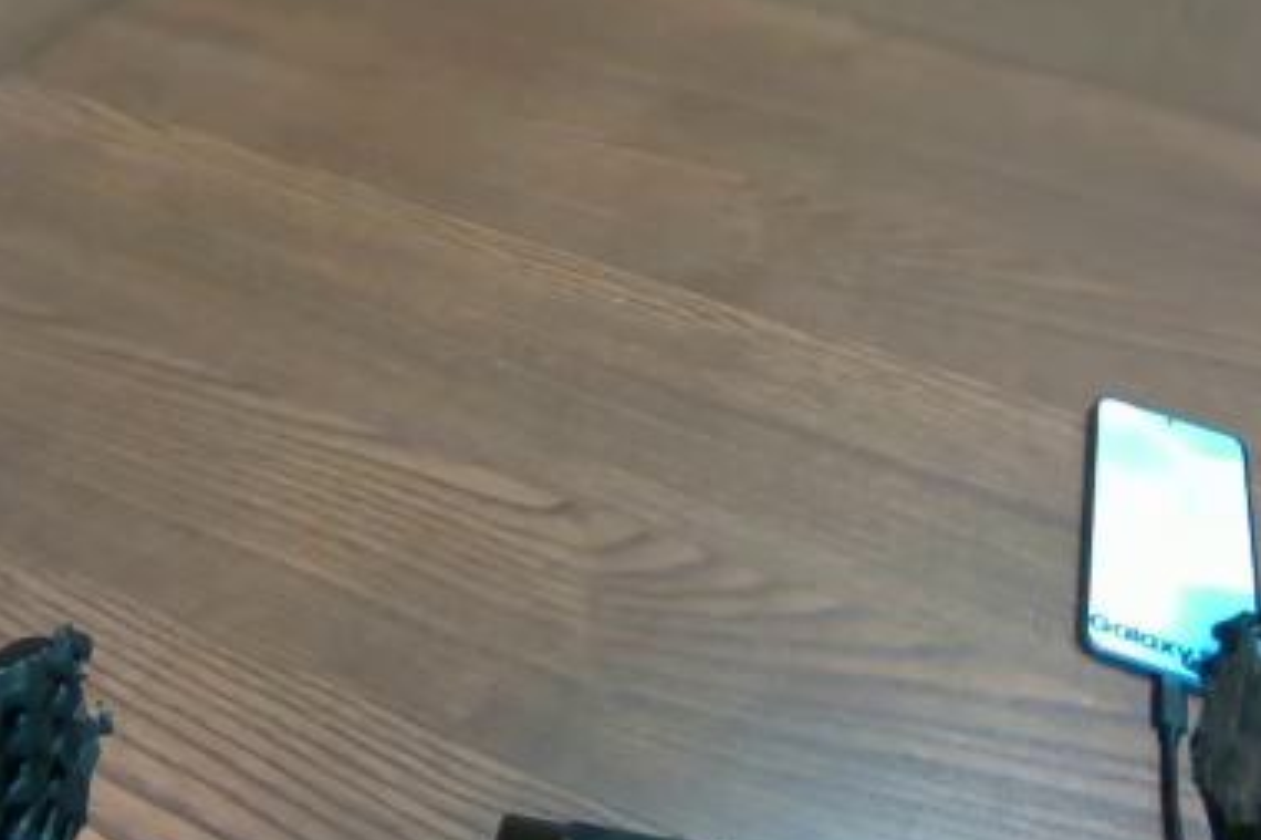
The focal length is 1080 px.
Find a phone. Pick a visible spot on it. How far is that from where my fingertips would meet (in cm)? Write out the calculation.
Where the fingertips would meet: at (596, 700), depth ≈ 9.5 cm
Phone: at (1169, 509), depth ≈ 51.3 cm
Forward = object depth - fingertip depth = 51.3 - 9.5 = 41.8 cm
Right of the fingertips ≈ 27.0 cm
Down from the fingertips ≈ 5.8 cm
Distance = √(forward² + right² + down²) = √(41.8² + 27.0² + 5.8²) = 50.1 cm
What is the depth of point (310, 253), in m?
0.596
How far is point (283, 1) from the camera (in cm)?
79.7
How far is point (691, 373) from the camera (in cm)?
55.7
